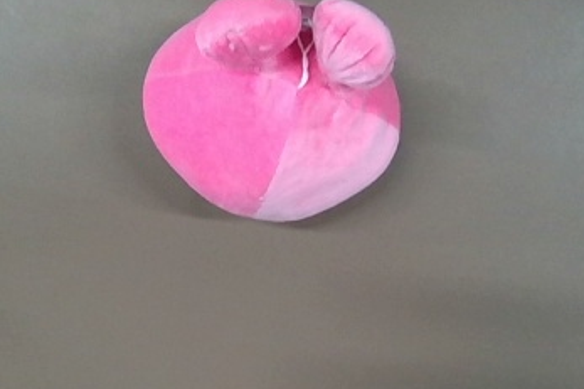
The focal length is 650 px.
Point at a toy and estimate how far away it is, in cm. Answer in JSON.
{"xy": [270, 100], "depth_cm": 39.8}
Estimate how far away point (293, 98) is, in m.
0.40
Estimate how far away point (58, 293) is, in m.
0.57
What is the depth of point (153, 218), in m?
0.56
